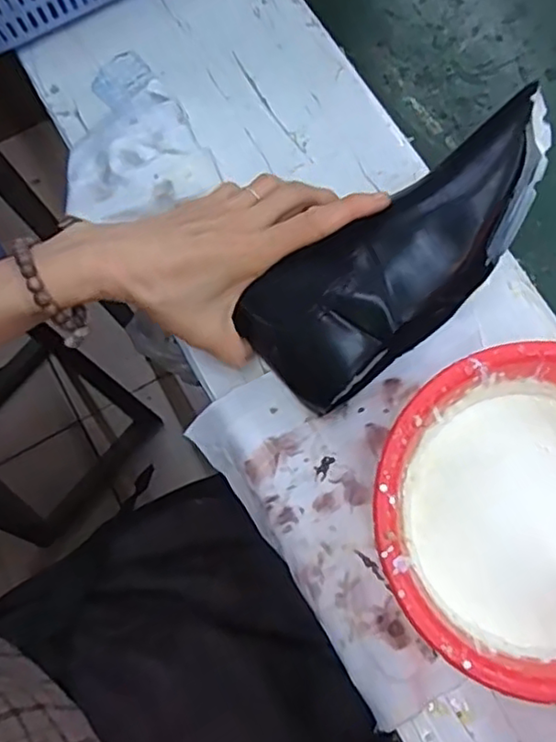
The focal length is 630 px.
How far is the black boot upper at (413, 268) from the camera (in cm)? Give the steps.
Edge pixels: (265, 363), (552, 136)
Real size ≈ 24.6 cm
Size in pixels = sqrt((552 - 265)^2 + (363 - 136)^2) = 366 px
Distance from the camera = focal length * real size / size in pixels = 630 * 24.6 / 366 = 42.3 cm
